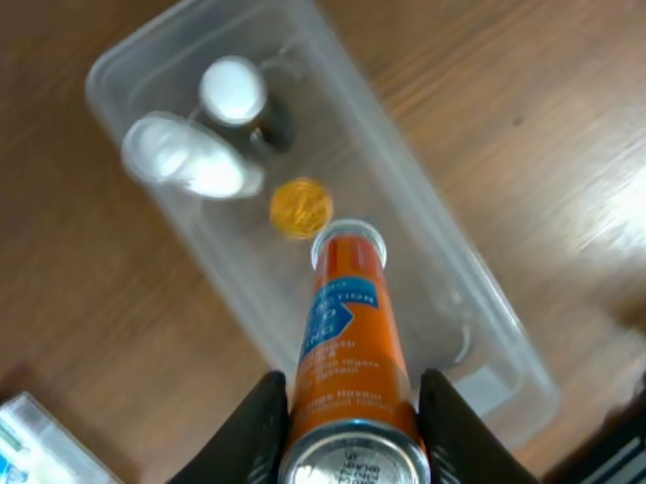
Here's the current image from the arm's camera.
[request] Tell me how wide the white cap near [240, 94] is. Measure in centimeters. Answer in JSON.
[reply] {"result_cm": 3.4}
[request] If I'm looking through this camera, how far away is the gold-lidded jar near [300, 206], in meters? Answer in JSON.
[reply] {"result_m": 0.298}
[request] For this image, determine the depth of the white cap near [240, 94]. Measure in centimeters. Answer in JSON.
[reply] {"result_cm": 23.0}
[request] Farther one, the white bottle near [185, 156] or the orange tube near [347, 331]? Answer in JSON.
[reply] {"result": "white bottle"}
